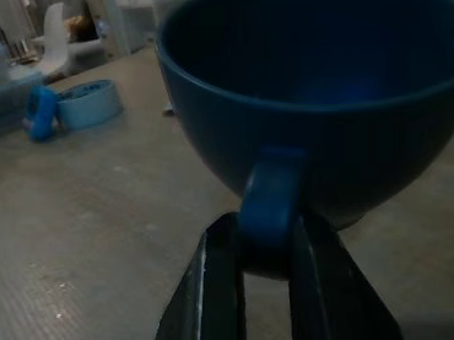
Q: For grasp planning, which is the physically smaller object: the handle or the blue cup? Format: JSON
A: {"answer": "handle"}
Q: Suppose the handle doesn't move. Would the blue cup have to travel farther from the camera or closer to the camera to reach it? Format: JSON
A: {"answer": "closer"}
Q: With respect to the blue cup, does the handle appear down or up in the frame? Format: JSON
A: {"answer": "down"}
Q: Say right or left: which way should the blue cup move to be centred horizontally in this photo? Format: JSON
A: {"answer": "left"}
